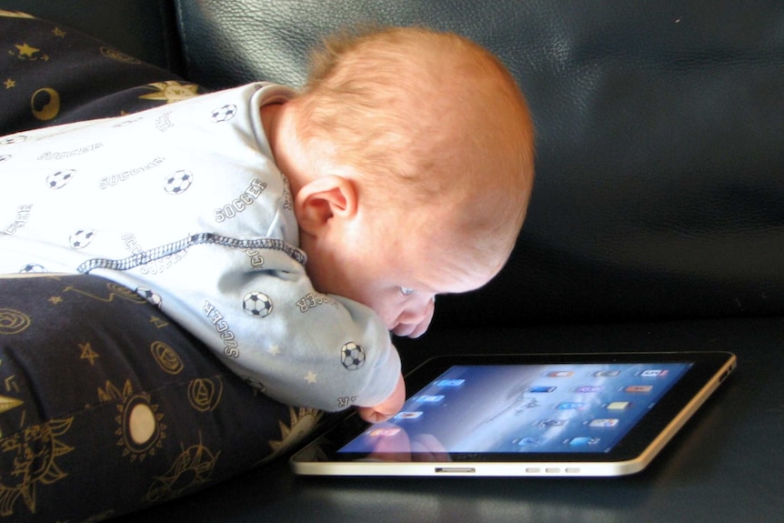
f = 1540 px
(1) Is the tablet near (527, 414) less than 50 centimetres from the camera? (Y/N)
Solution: N
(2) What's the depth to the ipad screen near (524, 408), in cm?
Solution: Around 89.0 centimetres.
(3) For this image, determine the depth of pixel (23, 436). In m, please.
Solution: About 0.737 metres.
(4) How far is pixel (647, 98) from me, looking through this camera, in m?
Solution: Pixel (647, 98) sits about 1.058 metres away.
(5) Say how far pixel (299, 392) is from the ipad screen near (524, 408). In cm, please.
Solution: That's roughly 13.2 centimetres.
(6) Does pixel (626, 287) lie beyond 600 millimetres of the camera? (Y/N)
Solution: Y
